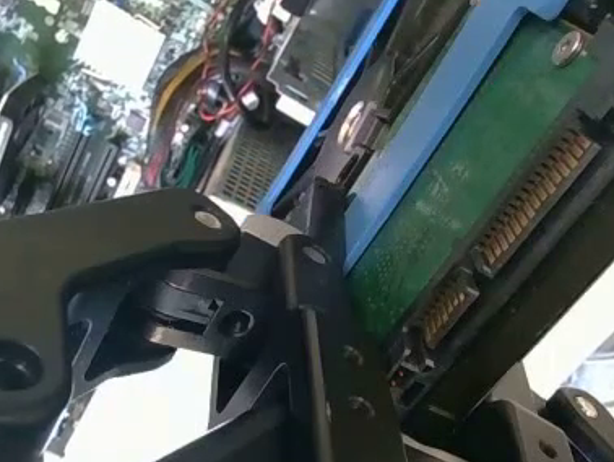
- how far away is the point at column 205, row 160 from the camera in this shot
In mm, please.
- 423mm
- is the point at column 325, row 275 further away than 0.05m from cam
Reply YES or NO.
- YES
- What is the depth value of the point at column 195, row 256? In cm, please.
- 9.9cm
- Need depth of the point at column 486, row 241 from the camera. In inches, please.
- 4.0in
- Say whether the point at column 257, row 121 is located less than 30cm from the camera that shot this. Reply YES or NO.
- NO
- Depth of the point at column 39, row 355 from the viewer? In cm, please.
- 7.0cm
